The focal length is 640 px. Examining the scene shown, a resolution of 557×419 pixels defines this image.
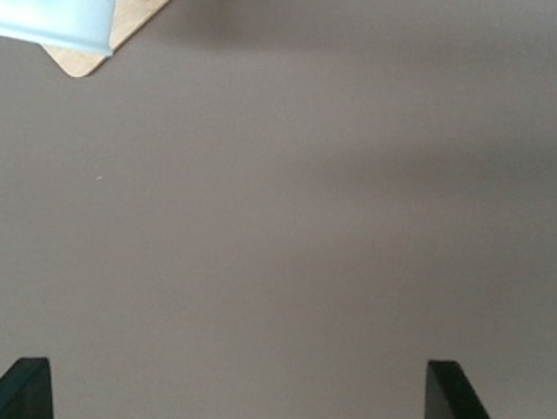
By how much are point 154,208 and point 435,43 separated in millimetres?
288

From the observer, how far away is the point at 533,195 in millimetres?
562

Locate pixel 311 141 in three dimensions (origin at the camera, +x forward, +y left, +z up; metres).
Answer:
(0.556, -0.029, 0.060)

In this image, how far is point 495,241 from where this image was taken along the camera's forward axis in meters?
0.58

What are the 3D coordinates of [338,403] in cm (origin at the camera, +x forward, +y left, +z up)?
(63.0, -5.9, -18.6)

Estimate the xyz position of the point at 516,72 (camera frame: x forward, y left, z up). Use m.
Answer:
(0.531, -0.204, 0.117)

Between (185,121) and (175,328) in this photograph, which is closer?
(185,121)

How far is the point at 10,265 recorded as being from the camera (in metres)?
0.60

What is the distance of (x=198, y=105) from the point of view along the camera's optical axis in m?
0.55

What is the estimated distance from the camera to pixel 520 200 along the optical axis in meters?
0.56

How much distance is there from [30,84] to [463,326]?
45.1cm

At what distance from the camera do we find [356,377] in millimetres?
621

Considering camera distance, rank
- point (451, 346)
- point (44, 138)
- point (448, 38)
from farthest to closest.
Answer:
point (451, 346)
point (44, 138)
point (448, 38)

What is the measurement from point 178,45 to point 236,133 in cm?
9.1

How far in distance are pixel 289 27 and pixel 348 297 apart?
25.1 centimetres

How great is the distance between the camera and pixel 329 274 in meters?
0.59

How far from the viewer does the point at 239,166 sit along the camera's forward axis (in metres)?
0.56

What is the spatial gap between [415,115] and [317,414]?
1.001 ft

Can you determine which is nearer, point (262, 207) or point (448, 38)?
point (448, 38)

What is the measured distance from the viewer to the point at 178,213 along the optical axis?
0.58 m

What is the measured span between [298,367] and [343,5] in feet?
1.11

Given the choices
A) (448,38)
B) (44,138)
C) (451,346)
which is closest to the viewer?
(448,38)
